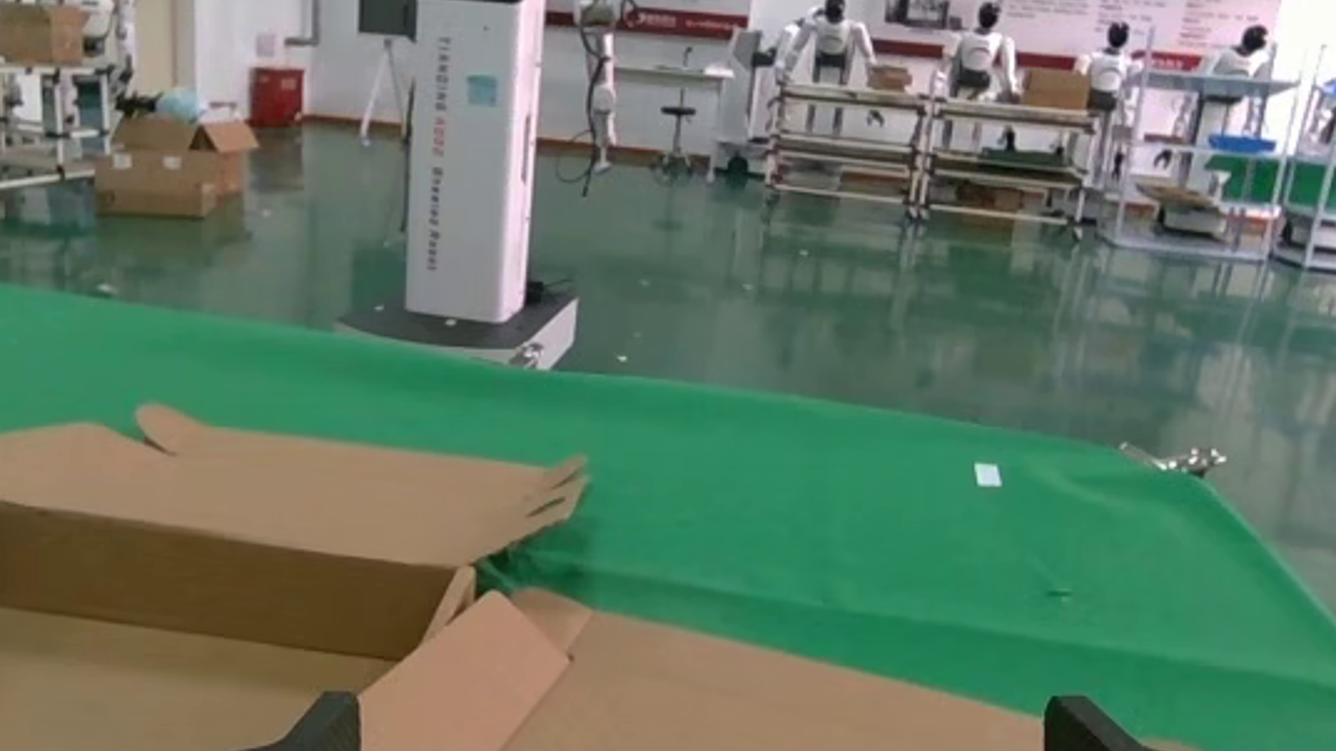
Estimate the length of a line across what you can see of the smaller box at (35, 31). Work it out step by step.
Real size: about 29.9 cm
Endpoints: (34, 66), (37, 3)
Apparent size = sqrt((37 - 34)^2 + (66 - 3)^2) = 63 px
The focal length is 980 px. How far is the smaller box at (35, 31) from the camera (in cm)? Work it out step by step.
Depth = focal length * real size / apparent size = 980 * 29.9 / 63 = 465.1 cm
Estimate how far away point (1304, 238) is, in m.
5.645
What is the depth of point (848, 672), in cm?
45.9
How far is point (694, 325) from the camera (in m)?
3.740
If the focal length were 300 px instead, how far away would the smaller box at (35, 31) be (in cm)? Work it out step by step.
Depth = focal length * real size / apparent size = 300 * 29.9 / 63 = 142.4 cm
